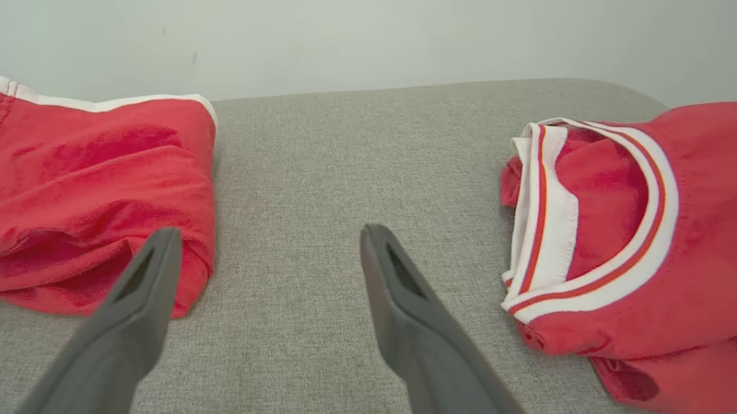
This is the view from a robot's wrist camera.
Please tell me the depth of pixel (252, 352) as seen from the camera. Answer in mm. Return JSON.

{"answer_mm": 201}

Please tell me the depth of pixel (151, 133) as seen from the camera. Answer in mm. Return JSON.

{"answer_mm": 258}

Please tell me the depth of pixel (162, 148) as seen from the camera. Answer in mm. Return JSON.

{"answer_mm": 249}

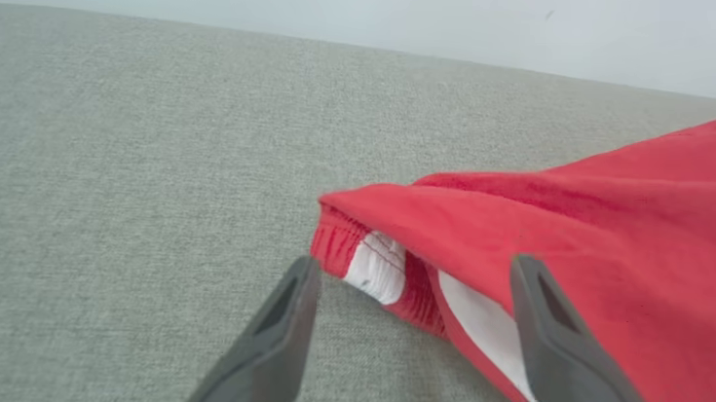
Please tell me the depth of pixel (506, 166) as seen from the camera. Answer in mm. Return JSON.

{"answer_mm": 241}

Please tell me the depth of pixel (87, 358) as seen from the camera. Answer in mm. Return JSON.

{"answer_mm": 147}

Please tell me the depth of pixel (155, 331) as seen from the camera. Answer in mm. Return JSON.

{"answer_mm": 155}

